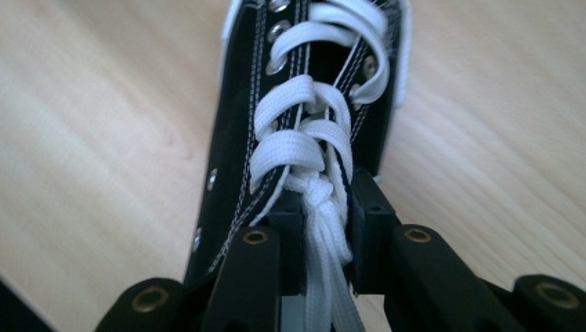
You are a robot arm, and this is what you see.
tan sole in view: no
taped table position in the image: not in the image
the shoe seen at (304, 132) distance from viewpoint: 9.3 cm
